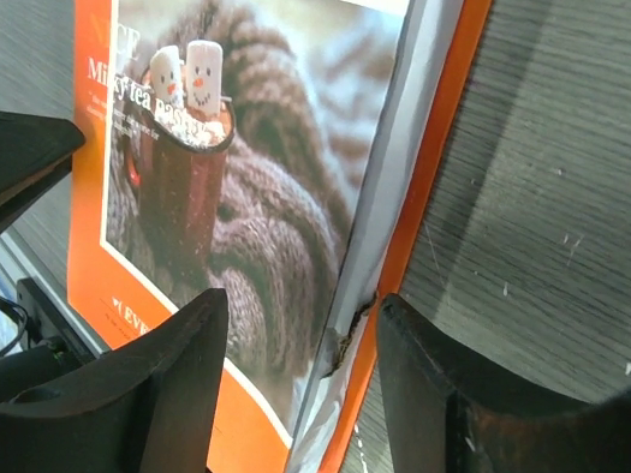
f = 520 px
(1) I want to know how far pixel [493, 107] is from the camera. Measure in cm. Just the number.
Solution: 13.8
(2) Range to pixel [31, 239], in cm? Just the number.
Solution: 40.9
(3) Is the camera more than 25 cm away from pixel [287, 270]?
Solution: Nope
